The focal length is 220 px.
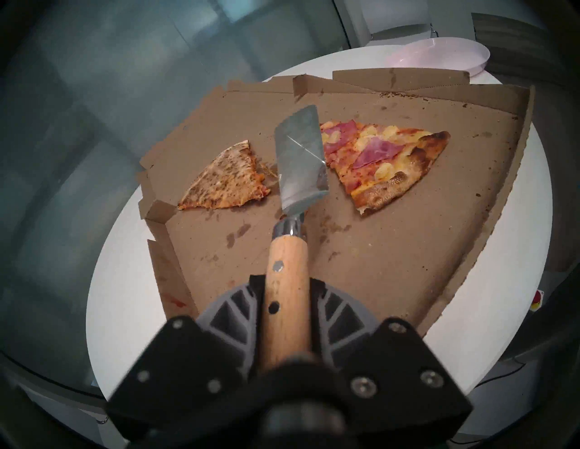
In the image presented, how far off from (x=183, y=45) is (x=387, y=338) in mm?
1080

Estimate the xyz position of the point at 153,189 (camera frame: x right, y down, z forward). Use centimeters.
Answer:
(-36.3, -9.2, 55.8)

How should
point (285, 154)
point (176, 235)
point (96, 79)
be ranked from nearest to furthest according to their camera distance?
1. point (285, 154)
2. point (176, 235)
3. point (96, 79)

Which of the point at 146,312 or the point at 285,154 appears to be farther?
the point at 146,312

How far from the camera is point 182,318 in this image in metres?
0.08

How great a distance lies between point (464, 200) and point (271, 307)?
188 mm

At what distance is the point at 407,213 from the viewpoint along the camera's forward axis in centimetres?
19.6

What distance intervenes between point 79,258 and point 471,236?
0.98 metres

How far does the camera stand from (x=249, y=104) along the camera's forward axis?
0.58 meters

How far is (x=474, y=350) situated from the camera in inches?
4.56

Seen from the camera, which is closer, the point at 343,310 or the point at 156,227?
the point at 343,310

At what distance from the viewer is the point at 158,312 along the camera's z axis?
275mm

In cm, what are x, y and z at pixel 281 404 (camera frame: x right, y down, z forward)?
(-0.2, 4.3, 4.6)

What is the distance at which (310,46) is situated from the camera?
1.25 m

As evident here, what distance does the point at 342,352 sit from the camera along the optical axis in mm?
70

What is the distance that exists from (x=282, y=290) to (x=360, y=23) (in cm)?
212.7

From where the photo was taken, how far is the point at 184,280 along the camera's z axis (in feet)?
0.91

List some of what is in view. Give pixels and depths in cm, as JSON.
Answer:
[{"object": "spatula", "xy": [299, 160], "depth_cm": 16.5}]
